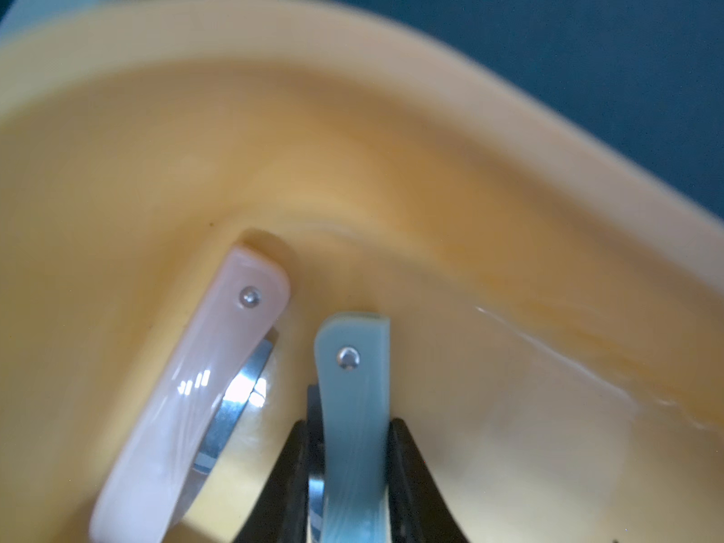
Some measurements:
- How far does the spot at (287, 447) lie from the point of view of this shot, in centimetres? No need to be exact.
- 8 cm
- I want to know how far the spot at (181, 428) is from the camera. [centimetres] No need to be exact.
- 8 cm
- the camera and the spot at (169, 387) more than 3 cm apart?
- yes
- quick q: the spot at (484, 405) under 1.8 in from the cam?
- no
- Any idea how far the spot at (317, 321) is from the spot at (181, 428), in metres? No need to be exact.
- 0.05 m
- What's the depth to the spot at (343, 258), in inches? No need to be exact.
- 3 in
